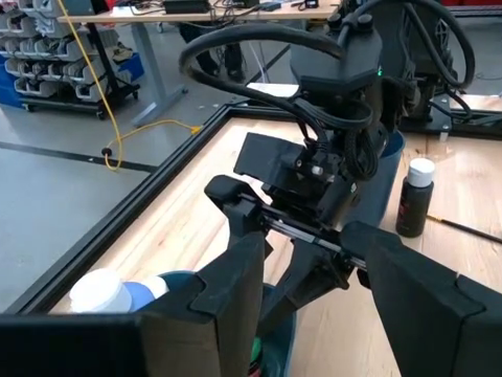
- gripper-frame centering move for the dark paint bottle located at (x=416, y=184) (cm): right: 13 / down: 6
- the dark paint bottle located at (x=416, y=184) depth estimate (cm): 37
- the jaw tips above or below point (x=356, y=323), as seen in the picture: above
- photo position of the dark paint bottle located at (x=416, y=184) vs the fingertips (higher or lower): higher
